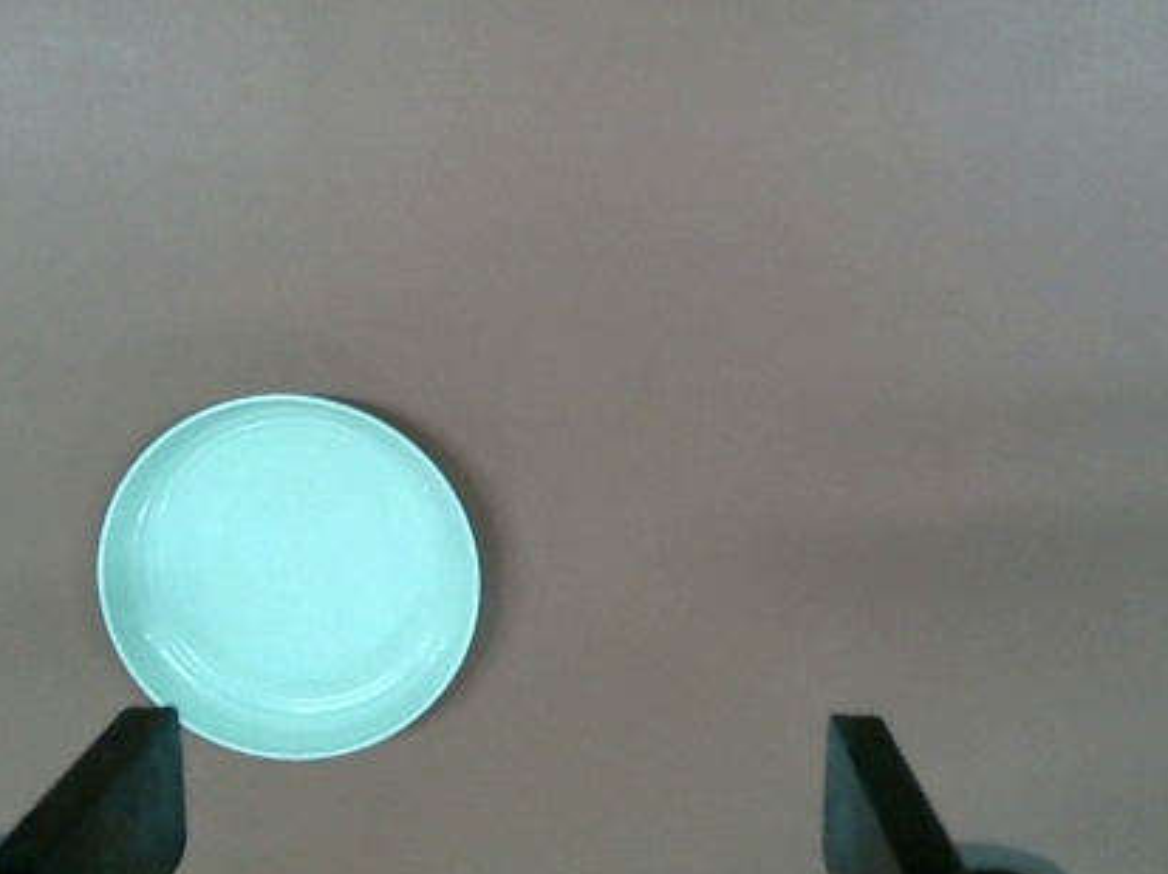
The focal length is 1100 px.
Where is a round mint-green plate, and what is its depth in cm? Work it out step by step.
Position in the image: (287, 561)
Edges: (100, 577), (479, 577)
Size in the image = 479 − 100 = 379 px
Actual size ≈ 19.7 cm
Depth = focal length × actual size ÷ size in the image = 1100 × 19.7 ÷ 379 = 57.2 cm
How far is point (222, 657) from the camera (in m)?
0.589
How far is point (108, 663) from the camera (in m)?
0.598
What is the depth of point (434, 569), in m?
0.583
